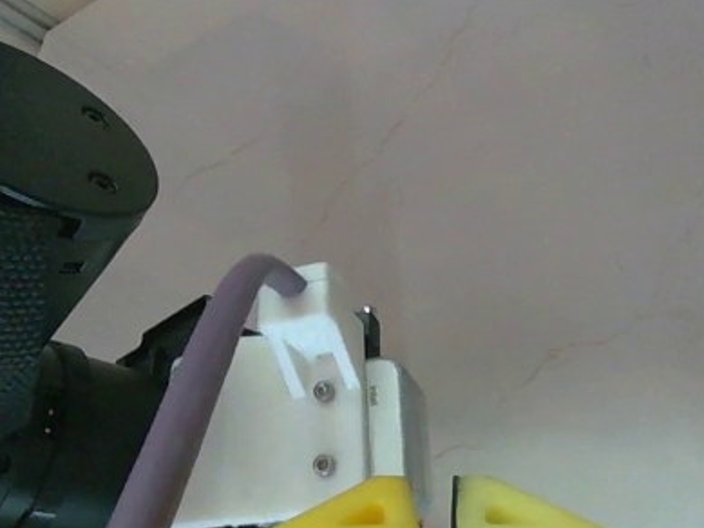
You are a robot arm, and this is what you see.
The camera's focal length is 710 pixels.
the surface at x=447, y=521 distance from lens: 77 millimeters
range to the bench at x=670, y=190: 255 millimeters
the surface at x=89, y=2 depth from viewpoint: 860 millimeters
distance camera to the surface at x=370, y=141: 386 millimeters
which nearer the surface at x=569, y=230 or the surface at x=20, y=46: the surface at x=569, y=230
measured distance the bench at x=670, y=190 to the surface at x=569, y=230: 42 millimeters
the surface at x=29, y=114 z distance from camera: 152 millimeters
